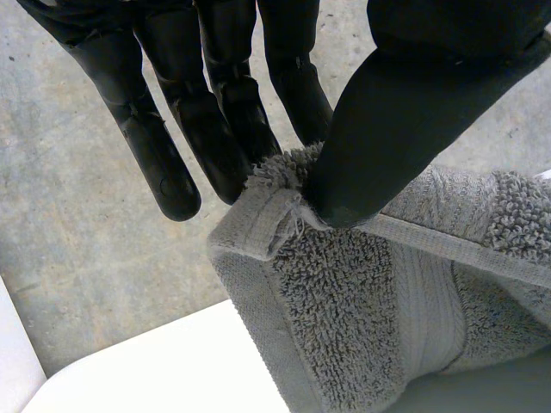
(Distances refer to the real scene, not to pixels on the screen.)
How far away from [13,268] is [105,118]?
0.271m

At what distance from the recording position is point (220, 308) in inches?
22.00

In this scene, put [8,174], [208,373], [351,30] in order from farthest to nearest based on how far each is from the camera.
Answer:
[351,30]
[8,174]
[208,373]

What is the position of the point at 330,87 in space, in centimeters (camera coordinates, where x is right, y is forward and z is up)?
(9.9, 62.3, 22.6)

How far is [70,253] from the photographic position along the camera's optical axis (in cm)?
53.2

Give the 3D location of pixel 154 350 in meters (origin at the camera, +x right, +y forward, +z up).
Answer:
(-0.172, 0.473, -0.199)

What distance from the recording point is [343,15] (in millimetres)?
621

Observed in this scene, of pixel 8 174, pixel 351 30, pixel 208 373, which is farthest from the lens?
pixel 351 30

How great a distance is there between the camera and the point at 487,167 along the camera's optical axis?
2.349 feet

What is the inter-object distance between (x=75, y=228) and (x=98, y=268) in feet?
0.238

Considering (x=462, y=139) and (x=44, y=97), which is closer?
(x=44, y=97)

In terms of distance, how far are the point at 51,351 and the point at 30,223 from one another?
20.6 centimetres

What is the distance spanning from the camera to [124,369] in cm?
44.7

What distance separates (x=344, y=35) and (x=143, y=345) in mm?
634

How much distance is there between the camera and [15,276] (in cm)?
51.5

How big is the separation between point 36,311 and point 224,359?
344 millimetres

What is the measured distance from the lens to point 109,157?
0.539m

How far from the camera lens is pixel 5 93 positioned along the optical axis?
50.1 centimetres

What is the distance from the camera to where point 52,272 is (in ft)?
1.730

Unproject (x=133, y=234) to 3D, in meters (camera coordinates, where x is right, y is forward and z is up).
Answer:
(-0.235, 0.553, -0.041)

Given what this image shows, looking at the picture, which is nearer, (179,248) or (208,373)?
(208,373)

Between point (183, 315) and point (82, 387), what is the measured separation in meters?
0.177

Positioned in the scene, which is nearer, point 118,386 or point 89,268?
point 118,386
